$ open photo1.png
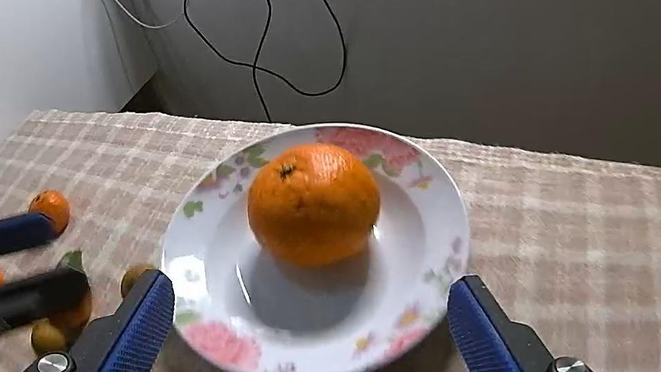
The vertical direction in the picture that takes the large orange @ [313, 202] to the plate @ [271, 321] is down.
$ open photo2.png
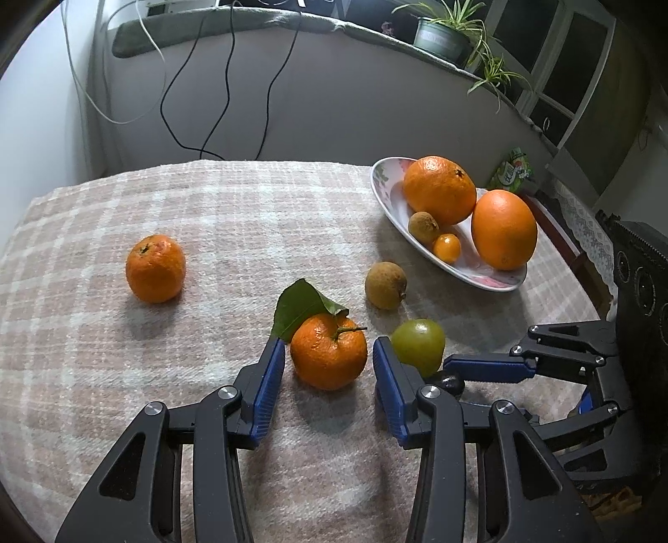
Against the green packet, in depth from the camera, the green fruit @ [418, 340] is closer.
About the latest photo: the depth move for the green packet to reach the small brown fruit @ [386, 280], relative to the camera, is closer
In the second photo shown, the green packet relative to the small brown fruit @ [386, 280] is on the right.
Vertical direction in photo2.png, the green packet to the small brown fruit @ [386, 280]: down.
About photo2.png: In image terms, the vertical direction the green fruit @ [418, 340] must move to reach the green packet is up.
